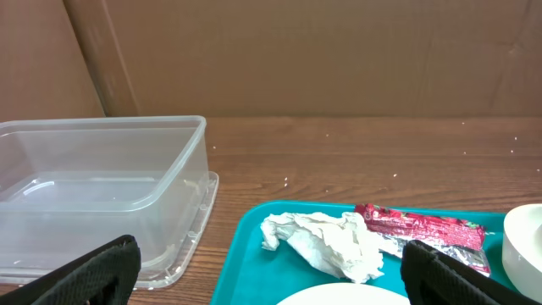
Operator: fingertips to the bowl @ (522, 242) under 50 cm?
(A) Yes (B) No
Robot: (A) Yes
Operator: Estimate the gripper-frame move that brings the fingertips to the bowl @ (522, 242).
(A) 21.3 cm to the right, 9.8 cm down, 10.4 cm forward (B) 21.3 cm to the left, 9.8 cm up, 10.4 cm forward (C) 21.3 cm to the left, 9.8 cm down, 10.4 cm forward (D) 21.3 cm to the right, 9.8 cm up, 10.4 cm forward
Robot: (A) 21.3 cm to the right, 9.8 cm down, 10.4 cm forward
